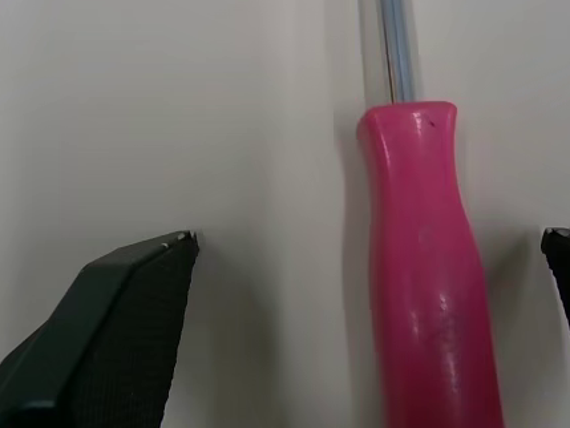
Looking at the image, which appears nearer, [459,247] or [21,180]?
[459,247]

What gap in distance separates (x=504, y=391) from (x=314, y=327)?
37 mm

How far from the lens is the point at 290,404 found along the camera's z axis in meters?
0.099

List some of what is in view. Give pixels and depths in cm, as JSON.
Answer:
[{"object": "pink-handled screwdriver", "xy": [433, 309], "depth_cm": 8.7}]

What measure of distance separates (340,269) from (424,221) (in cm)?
2.0

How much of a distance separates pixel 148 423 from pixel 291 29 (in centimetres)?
7.9

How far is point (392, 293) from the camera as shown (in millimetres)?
91

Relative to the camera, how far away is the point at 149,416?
7.9 centimetres

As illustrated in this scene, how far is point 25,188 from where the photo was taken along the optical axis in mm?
110

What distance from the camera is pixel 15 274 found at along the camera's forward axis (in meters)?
0.108

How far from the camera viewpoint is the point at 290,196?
0.345ft

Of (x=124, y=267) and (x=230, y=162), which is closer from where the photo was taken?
(x=124, y=267)

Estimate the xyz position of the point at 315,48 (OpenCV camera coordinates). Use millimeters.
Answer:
(6, -34, 109)

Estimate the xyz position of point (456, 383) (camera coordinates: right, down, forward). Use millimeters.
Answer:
(28, 28, 84)

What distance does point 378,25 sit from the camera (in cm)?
10.7

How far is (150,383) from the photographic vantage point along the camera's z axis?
0.261 ft

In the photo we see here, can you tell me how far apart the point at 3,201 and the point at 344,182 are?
6.8cm

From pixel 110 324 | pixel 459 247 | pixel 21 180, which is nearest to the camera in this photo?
pixel 110 324
